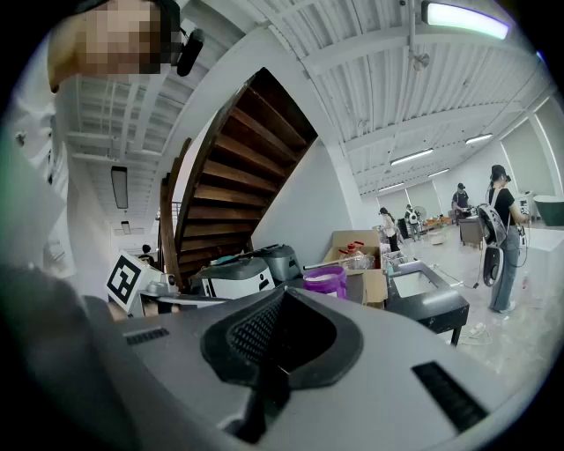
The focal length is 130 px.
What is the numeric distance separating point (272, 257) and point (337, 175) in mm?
1386

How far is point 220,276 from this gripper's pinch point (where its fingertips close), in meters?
0.950

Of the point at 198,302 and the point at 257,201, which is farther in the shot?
the point at 257,201

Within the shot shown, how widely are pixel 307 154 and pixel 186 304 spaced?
6.926ft

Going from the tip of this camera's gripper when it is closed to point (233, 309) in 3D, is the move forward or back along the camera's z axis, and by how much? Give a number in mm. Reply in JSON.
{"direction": "back", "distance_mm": 41}

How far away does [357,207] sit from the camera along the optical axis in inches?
78.24

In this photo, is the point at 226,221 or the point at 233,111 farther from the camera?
the point at 226,221

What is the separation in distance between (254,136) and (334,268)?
1396mm

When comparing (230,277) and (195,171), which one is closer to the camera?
(230,277)

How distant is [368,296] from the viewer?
765mm

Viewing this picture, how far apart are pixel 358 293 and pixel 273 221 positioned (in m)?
1.755

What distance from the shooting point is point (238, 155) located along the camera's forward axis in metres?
1.217

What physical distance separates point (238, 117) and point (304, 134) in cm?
103.3

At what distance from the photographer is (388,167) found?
10.366ft

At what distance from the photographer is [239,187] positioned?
1590mm

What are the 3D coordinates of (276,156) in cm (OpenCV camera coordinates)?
(-12.6, -89.5, 163.6)

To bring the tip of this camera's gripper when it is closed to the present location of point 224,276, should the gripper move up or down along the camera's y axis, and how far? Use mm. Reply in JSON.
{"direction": "down", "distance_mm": 314}

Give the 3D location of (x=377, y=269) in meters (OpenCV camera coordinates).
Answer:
(0.695, 0.345, 0.872)

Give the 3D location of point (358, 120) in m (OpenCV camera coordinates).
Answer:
(1.099, -1.591, 1.581)

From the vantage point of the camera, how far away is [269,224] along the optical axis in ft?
7.213

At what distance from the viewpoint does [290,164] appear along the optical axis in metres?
1.909

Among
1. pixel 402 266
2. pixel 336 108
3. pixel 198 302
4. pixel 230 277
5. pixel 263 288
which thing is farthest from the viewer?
pixel 336 108

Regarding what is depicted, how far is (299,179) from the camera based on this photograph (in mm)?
1921

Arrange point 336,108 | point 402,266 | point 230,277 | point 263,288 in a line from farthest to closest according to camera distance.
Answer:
point 336,108 > point 402,266 > point 263,288 > point 230,277

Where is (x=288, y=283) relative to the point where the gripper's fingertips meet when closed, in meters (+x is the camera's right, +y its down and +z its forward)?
(0.027, 0.385, 0.845)

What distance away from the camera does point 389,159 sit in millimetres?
2792

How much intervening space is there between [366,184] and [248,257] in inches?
169.63
